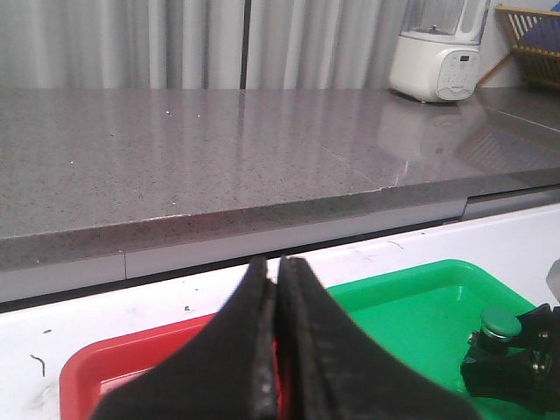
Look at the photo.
Judge whether the red tray seen at x=132, y=367 lies more than 90 centimetres away from the camera. Return JSON. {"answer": false}
Identify the one closer to the camera: the surface at x=519, y=68 or the surface at x=292, y=19. Return JSON. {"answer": "surface at x=292, y=19"}
Guess how far the white appliance seen at x=437, y=62 is from the lens. I need it in cm. Return JSON. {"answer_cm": 116.3}
how far away is the surface at x=70, y=52 from the camera in this shot
I need it in cm. Return JSON. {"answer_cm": 101.1}
Is the surface at x=222, y=318 less than 10 centimetres from the camera? Return JSON. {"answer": true}
Which sits closer to the camera, the surface at x=143, y=329 or the surface at x=6, y=141, in this frame? Return JSON. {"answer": "surface at x=143, y=329"}
Would the surface at x=15, y=242 be more than 26 centimetres from the camera in this shot? Return JSON. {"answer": true}
Say how far the red tray seen at x=132, y=367 is from the white appliance seen at x=437, y=62. I need it in cm. Return JSON. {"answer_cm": 106.7}
